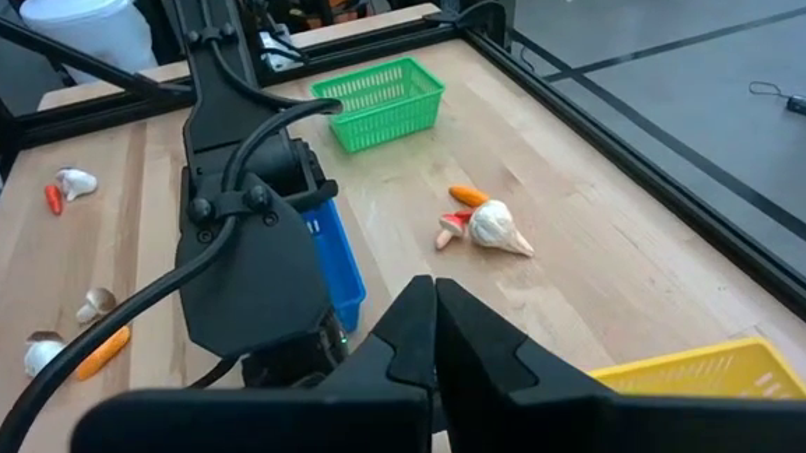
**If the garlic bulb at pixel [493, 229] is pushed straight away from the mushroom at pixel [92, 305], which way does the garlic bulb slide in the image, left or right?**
right

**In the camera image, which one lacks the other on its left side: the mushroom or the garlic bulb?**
the mushroom

